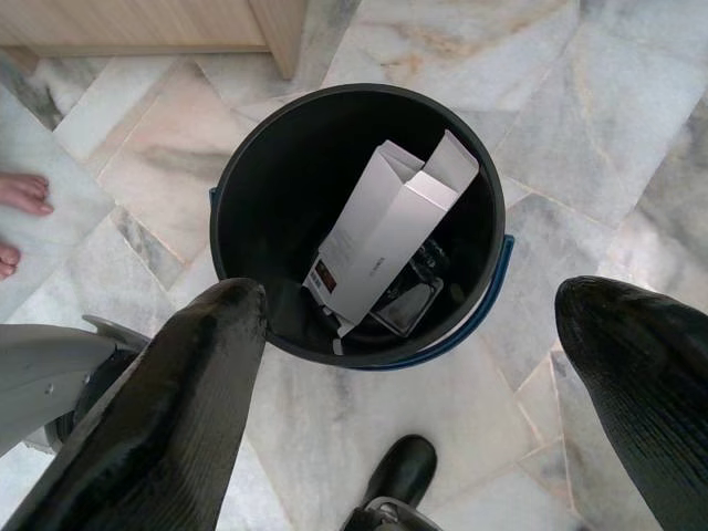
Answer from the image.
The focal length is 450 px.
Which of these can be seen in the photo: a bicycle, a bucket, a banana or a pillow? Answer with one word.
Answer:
Bucket
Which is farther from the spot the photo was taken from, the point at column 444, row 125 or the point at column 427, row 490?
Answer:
the point at column 427, row 490
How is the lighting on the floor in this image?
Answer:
Fairly bright and even
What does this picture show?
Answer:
A robot gripper's dark fingers are above a black bucket on a marble-look floor, with an open white box and clear plastic packaging inside the bucket.
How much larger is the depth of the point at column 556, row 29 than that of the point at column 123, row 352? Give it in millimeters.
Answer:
435 mm
